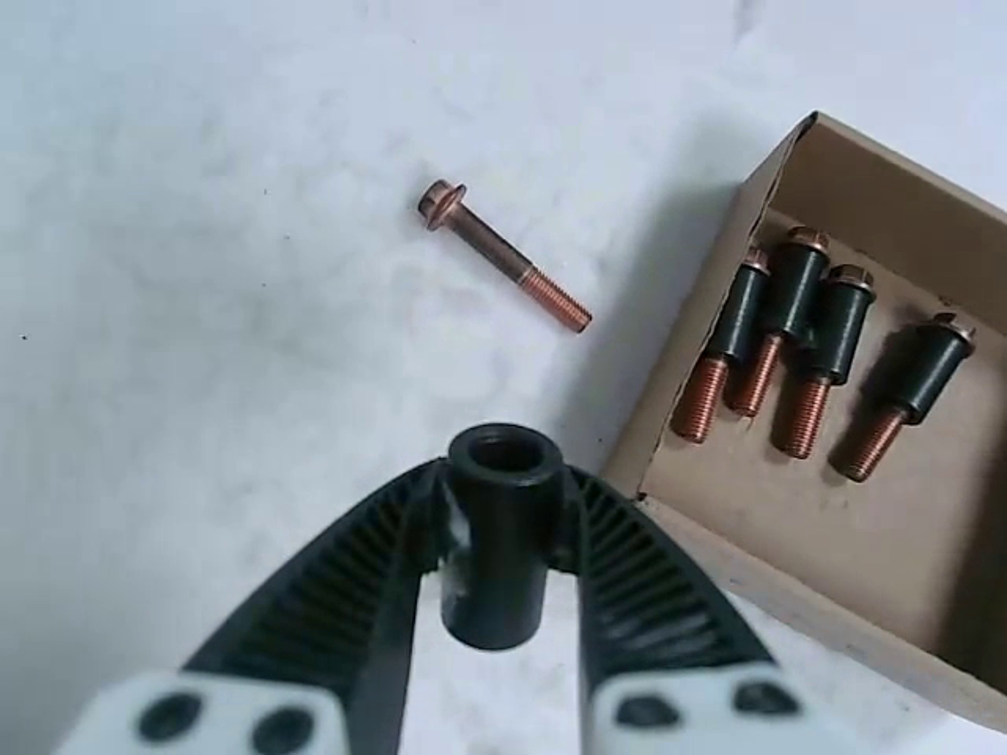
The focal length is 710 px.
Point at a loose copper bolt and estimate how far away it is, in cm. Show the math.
Location: (512, 261)
Edges: (427, 189), (563, 326)
Size in pixels = √((563 - 427)² + (326 - 189)²) = 193 px
True size ≈ 6.9 cm
Distance = focal length · true size / size in pixels = 710 · 6.9 / 193 = 25.4 cm
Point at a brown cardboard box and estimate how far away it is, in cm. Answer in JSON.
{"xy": [787, 587], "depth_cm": 20.4}
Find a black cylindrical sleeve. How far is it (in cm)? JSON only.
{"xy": [501, 543], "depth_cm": 11.8}
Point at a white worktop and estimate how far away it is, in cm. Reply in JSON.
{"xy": [238, 315], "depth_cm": 24.4}
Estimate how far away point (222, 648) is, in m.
0.09
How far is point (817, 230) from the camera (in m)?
0.26
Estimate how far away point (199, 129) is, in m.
0.26
